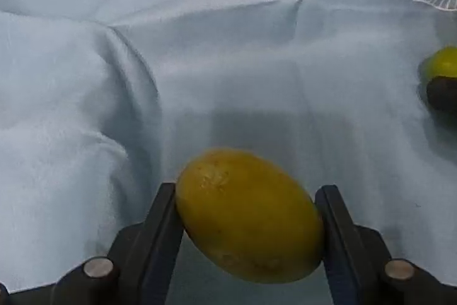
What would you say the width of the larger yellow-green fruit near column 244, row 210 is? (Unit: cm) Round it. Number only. 3
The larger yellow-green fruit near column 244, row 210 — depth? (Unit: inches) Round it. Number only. 4
